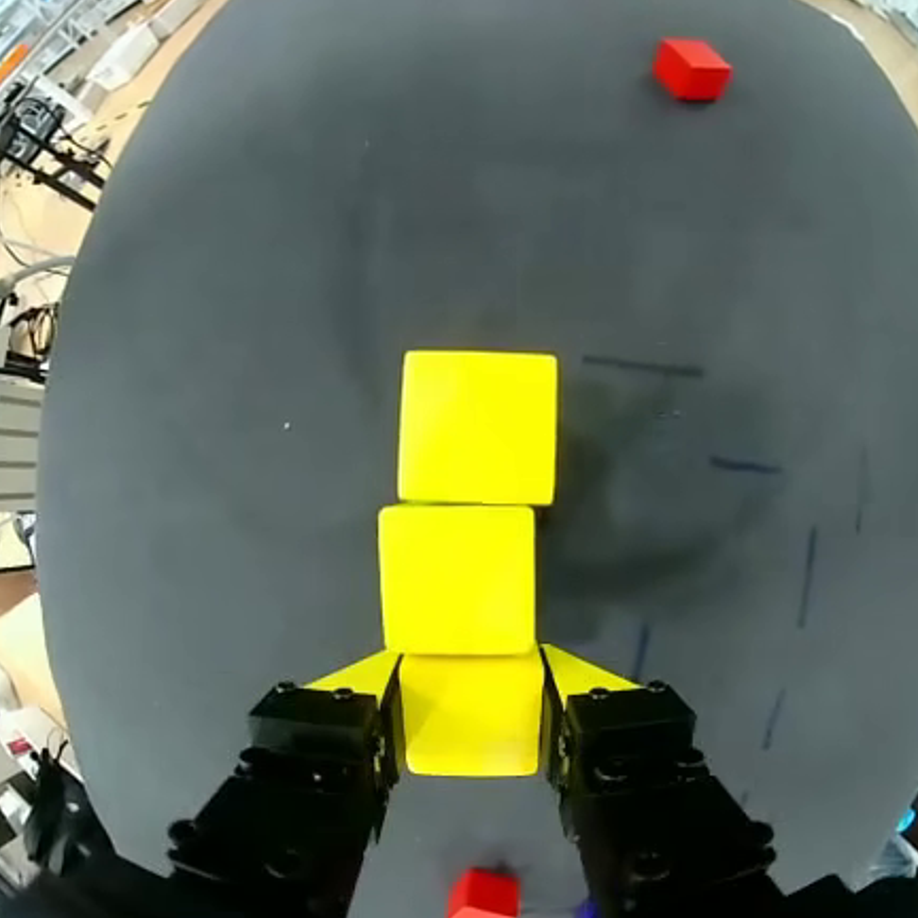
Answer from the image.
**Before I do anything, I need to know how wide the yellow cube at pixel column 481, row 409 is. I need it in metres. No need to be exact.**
0.03 m.

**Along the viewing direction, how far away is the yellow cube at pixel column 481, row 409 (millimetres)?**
87 mm.

